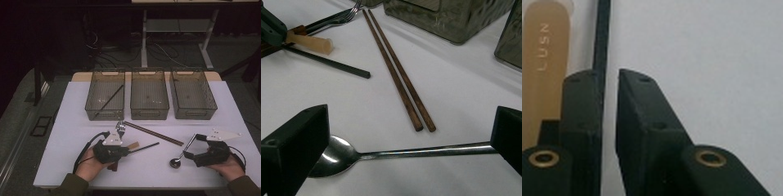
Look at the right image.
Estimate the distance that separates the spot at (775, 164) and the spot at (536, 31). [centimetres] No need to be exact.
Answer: 10 cm
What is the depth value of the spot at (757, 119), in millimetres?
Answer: 150 mm
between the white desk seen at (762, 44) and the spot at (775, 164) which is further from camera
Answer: The white desk seen at (762, 44)
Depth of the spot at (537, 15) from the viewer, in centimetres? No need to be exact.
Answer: 13 cm
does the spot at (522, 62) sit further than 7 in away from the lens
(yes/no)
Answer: No
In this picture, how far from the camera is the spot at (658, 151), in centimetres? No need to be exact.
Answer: 8 cm
